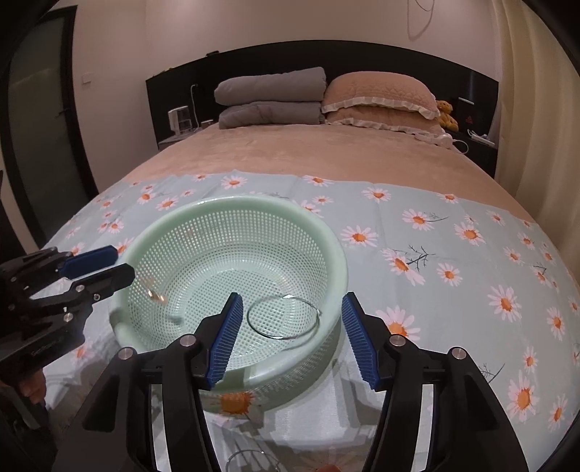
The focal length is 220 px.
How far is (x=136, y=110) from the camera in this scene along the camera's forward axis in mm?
1423

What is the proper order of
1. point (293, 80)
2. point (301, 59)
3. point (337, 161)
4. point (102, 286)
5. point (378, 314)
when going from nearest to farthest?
point (102, 286) → point (378, 314) → point (337, 161) → point (293, 80) → point (301, 59)

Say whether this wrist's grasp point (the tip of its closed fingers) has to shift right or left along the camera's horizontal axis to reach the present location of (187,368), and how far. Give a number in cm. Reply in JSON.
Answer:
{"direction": "left", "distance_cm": 3.5}

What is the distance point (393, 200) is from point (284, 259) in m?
0.253

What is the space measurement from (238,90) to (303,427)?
4.456 ft

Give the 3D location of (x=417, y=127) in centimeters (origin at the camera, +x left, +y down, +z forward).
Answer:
(-67.8, -60.3, 92.8)

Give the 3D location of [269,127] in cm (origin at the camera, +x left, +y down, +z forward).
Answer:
(10.1, -57.7, 102.3)

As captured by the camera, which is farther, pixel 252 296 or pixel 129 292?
pixel 252 296

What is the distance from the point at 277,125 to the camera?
1.048 meters

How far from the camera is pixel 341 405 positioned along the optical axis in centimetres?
14.3

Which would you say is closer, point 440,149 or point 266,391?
point 266,391

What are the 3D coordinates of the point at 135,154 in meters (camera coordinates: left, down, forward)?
(1.412, -0.801, 1.585)

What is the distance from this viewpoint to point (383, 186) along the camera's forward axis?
431 millimetres

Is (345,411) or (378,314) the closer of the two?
(345,411)

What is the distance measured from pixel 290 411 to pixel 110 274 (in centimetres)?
17.2

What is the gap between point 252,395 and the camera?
0.155 metres

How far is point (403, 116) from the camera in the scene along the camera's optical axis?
0.936 meters

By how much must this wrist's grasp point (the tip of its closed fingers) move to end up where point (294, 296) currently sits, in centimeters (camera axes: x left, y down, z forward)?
(-0.5, 2.1, 10.4)

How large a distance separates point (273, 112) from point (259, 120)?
0.094 meters

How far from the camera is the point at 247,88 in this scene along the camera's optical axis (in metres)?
1.002

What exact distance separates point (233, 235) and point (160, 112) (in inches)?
83.66

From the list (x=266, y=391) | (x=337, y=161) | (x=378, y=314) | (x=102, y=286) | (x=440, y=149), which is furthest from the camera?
(x=440, y=149)

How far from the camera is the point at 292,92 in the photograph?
98.7cm

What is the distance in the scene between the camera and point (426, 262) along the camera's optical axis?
0.257 m

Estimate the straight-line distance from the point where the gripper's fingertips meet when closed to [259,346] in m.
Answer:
0.090

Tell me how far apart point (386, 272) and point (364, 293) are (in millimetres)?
45

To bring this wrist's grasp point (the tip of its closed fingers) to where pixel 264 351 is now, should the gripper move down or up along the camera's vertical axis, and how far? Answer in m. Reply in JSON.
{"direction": "down", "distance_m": 0.063}
